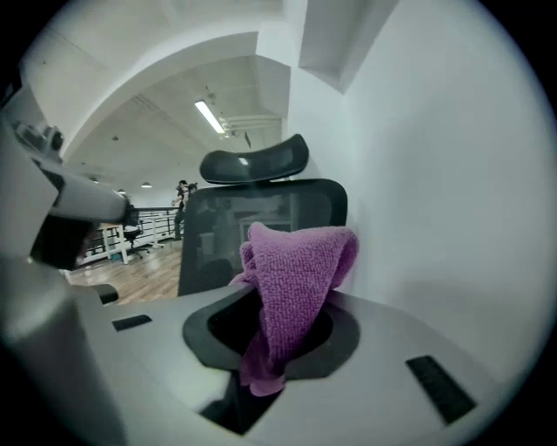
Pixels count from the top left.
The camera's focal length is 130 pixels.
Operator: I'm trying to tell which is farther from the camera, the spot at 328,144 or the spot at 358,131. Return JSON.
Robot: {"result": "spot at 328,144"}
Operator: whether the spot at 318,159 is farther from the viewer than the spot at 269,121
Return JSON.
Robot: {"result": false}
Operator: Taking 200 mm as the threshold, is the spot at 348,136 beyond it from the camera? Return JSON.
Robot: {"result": true}
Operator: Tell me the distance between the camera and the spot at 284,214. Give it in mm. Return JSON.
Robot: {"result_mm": 375}
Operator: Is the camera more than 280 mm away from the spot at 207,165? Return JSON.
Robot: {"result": true}
